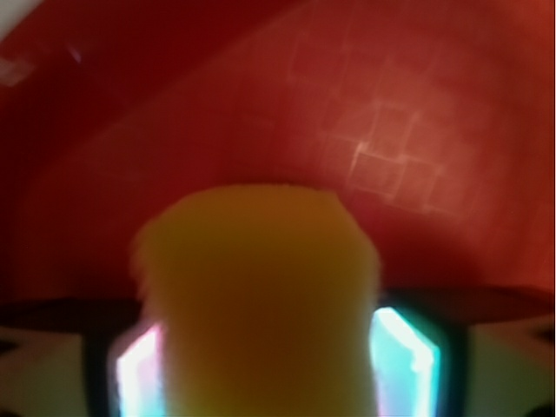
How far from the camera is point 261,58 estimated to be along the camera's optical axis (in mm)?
68

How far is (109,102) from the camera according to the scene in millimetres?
68

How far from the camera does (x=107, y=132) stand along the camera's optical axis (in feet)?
0.229

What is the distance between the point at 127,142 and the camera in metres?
0.071

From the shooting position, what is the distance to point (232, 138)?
7.2cm

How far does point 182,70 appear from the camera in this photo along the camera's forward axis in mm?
67

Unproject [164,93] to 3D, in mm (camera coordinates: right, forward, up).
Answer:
(-24, 69, 29)

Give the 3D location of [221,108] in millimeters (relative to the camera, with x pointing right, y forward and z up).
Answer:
(-10, 70, 26)

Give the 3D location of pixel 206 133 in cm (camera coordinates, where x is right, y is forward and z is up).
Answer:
(-1.4, 7.1, 2.0)

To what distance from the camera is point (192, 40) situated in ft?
0.216

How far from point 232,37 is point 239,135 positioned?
0.075 feet

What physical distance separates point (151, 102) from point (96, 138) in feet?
0.055

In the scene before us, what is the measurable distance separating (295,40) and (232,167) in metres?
0.034

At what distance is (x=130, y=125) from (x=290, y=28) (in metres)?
0.045

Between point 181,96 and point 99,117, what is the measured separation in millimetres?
21

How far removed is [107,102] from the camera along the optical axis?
68 mm

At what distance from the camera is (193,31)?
0.214 feet
